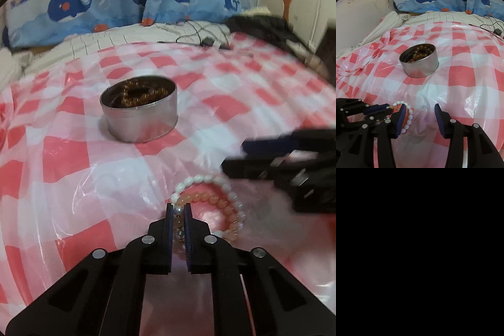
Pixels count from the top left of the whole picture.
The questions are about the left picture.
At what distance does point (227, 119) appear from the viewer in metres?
0.19

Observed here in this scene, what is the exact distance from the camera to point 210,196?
0.14 meters

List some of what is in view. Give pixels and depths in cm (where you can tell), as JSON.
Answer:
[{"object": "checked cloth", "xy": [73, 160], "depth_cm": 14.6}, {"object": "bracelets", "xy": [210, 204]}, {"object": "tin", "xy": [139, 114], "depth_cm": 15.7}]

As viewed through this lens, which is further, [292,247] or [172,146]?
[172,146]

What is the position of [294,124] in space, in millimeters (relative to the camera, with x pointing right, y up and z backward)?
(206, 72, -193)

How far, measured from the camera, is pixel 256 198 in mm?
134

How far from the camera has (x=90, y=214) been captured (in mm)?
119

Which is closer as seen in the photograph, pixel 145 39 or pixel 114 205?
pixel 114 205

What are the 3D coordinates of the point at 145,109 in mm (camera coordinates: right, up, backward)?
(-24, 60, -155)

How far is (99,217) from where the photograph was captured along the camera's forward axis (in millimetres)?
119

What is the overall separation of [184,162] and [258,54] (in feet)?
1.94

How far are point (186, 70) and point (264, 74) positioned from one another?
185 mm

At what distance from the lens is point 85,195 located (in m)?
0.13

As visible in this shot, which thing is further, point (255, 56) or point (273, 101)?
point (255, 56)

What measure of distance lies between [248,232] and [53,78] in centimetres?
52.3

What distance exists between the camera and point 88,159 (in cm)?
15.2

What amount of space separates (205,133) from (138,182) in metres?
0.09

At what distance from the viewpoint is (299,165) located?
69mm
